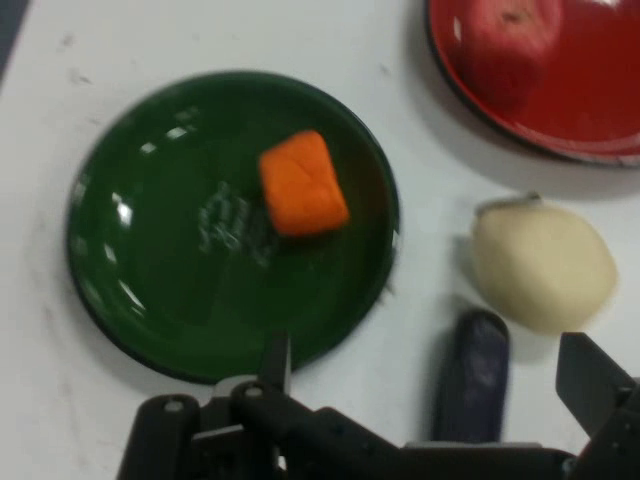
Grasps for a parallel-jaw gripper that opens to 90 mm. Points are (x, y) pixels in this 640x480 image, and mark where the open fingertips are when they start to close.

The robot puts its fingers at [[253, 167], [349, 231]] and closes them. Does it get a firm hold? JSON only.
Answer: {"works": true}

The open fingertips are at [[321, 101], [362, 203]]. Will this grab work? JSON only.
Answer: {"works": false, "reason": "slips"}

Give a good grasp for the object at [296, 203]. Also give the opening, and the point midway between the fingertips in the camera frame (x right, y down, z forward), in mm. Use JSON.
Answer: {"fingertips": [[250, 207], [347, 176]], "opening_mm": 69, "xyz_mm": [-14, -32, 410]}

